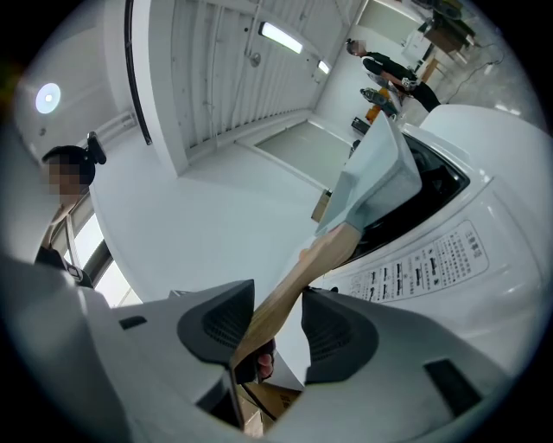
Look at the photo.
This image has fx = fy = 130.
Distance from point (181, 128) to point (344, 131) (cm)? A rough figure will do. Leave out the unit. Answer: 574
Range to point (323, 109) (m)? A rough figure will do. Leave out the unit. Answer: 4.33
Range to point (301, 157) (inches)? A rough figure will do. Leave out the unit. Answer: 109
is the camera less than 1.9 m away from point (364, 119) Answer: Nope
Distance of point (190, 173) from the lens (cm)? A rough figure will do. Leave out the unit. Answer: 149
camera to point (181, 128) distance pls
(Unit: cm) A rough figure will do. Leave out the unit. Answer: 127
